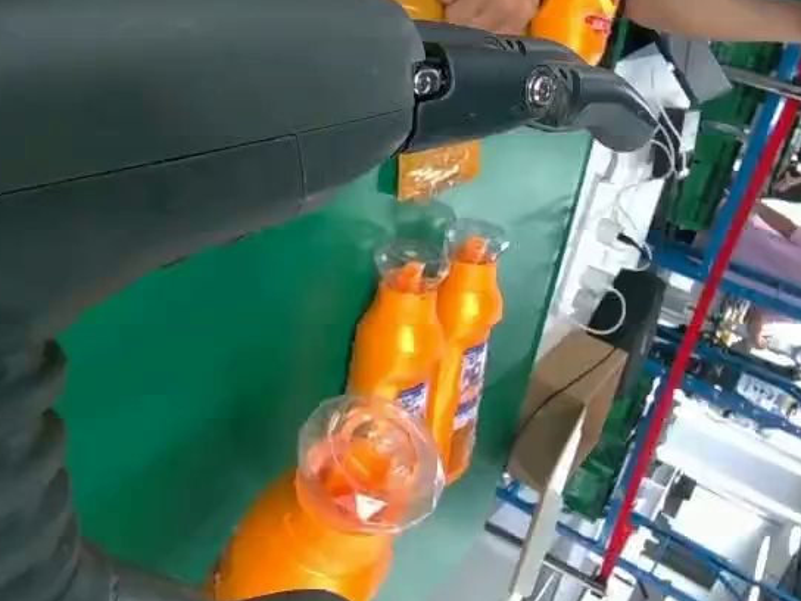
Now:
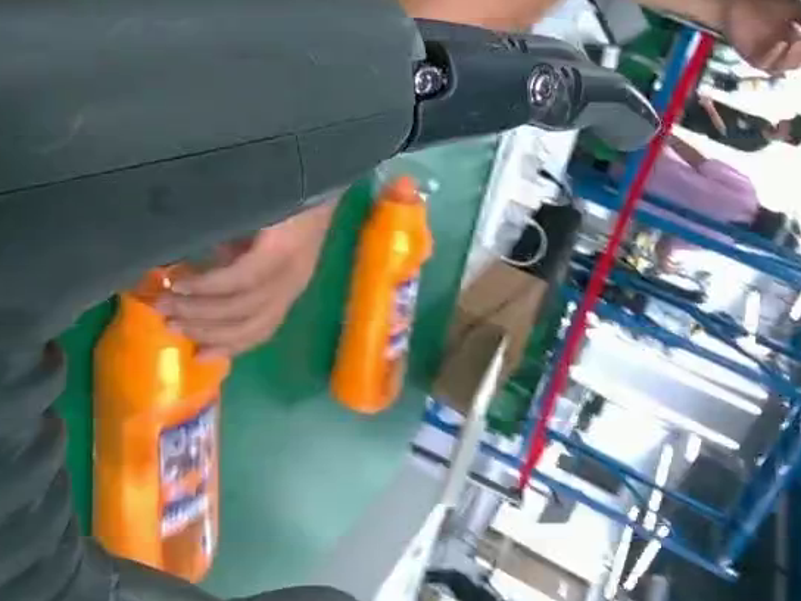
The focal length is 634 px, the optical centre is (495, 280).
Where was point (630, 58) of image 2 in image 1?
[714, 126]
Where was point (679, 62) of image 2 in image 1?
[764, 129]
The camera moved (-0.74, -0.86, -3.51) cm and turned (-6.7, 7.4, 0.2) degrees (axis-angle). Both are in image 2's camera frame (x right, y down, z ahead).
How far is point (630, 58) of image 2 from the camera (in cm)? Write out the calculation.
In image 1: (714, 126)
Lens distortion: small
Corrected for the turn = (714, 126) rotated by (6.7, -7.4, -0.2) degrees = (631, 51)
Parallax in y = 51 - 58 = -7 px, too small to triangulate
Estimated depth ≈ 237.3 cm
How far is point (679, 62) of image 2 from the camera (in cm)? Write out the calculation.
In image 1: (764, 129)
Lens distortion: small
Corrected for the turn = (764, 129) rotated by (6.7, -7.4, -0.2) degrees = (679, 56)
Parallax in y = 56 - 62 = -6 px, too small to triangulate
Estimated depth ≈ 235.9 cm
